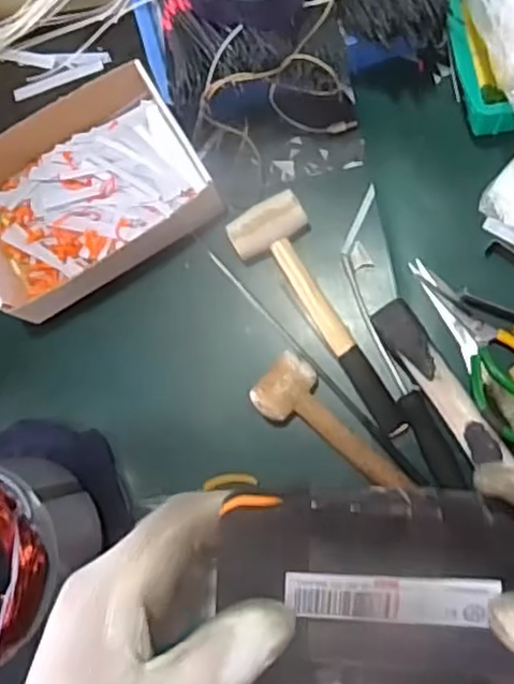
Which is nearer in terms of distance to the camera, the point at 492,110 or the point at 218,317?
the point at 492,110

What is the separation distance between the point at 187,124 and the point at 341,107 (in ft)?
0.572

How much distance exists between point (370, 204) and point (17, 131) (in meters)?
0.391

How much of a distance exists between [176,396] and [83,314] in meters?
0.133

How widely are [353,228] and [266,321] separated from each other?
0.132 meters

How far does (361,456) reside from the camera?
2.256ft

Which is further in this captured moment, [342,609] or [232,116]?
[232,116]

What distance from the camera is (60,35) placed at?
2.642 ft

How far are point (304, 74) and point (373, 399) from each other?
0.319 meters

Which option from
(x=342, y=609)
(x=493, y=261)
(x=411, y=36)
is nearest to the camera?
(x=342, y=609)

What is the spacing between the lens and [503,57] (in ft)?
1.984

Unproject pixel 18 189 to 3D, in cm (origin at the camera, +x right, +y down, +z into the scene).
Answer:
(-26.6, -17.3, 78.6)

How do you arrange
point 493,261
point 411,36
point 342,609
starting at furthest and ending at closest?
1. point 493,261
2. point 411,36
3. point 342,609

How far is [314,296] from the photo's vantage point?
0.728 metres

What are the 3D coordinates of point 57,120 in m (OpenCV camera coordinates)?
(-0.222, -0.248, 0.770)

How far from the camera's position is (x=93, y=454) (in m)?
0.749

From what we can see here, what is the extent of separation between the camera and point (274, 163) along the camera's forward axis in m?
0.763

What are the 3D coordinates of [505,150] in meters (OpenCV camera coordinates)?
(0.257, -0.199, 0.718)

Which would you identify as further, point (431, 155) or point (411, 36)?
point (431, 155)

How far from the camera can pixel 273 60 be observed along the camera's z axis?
643 mm

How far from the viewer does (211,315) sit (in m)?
0.753

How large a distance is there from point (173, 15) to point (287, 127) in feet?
0.550

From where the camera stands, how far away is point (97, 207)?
761 mm
